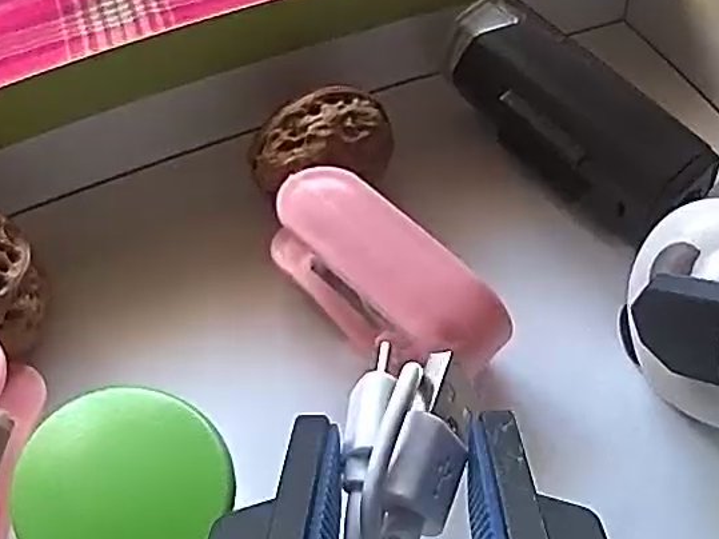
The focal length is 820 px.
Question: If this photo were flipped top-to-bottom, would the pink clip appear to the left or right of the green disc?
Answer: Right

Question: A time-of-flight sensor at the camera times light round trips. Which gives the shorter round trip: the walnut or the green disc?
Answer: The green disc

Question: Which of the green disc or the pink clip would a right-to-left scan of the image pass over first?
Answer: The pink clip

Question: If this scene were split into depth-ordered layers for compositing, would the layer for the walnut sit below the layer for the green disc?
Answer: Yes

